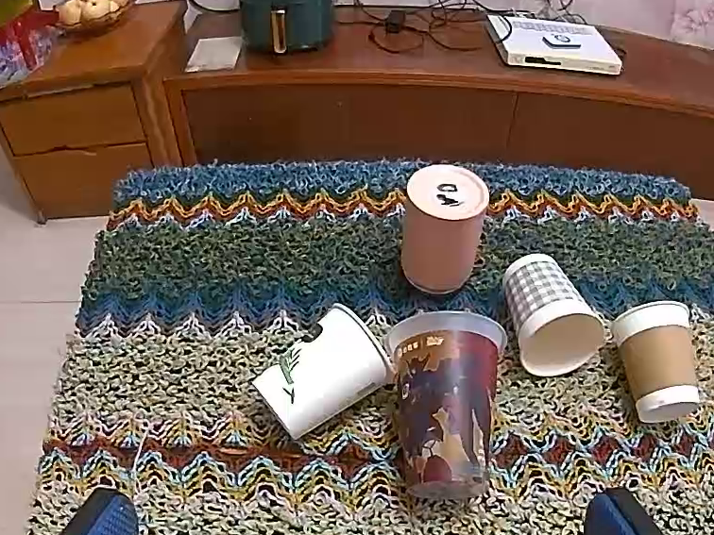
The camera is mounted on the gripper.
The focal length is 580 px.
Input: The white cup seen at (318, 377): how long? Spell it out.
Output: Nine centimetres.
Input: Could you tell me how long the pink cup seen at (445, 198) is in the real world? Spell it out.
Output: Eleven centimetres.
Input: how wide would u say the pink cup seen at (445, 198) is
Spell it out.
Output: Six centimetres.
